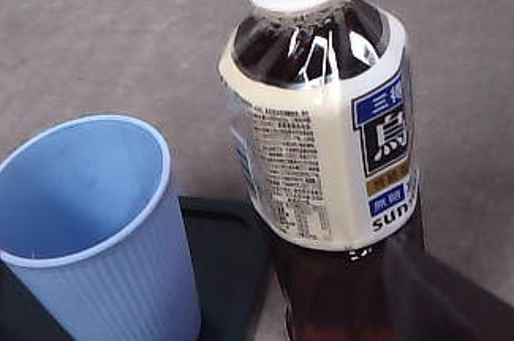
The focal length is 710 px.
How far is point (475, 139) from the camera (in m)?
0.402
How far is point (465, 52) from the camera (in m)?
0.458
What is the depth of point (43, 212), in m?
0.328
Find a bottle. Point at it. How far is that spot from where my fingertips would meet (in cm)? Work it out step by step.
Where the fingertips would meet: pixel (197, 263), depth: about 12.3 cm
Bottle: pixel (313, 70), depth: about 21.0 cm
Ahead = object depth - fingertip depth = 21.0 - 12.3 = 8.7 cm
Right of the fingertips: about 3.5 cm
Down from the fingertips: about -3.6 cm
Straight-line distance = sqrt(ahead^2 + right^2 + down^2) = sqrt(8.7^2 + 3.5^2 + (-3.6)^2) = 10.0 cm
